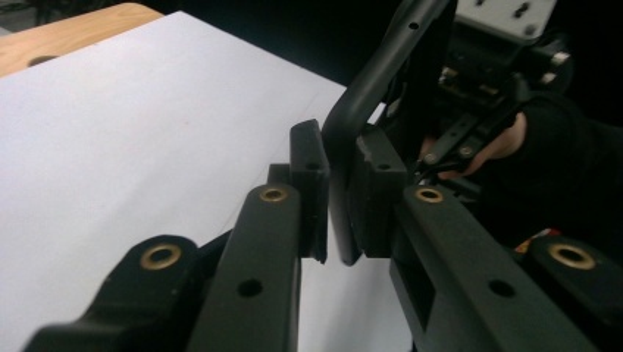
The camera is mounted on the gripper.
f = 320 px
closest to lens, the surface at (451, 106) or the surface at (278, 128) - the surface at (451, 106)
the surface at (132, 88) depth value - 16 in
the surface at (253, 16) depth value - 32 in
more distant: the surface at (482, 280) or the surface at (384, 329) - the surface at (384, 329)
